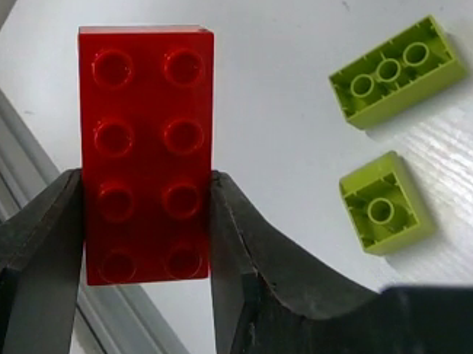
From which side should air be blown at the joined green lego seen at (415, 64) to move it away from the photo's middle, right or left?
left
With a depth crop keeping only points farther than some threshold, which of the red lego seen at (147, 76) or the joined green lego seen at (415, 64) could be kept while the other is removed?
the joined green lego
Moving the joined green lego seen at (415, 64) and the red lego seen at (147, 76) only sideways so that one eclipses the other as seen from the camera, which does the eclipsing, the joined green lego seen at (415, 64) or the red lego seen at (147, 76)?
the red lego
To set a block down between the joined green lego seen at (415, 64) and the red lego seen at (147, 76) in the image, which side of the joined green lego seen at (415, 64) should it go on, left or right?
left
With the camera turning leftward, would whatever is at the centre of the current view leave the shot later or earlier than the red lego seen at (147, 76)?
earlier
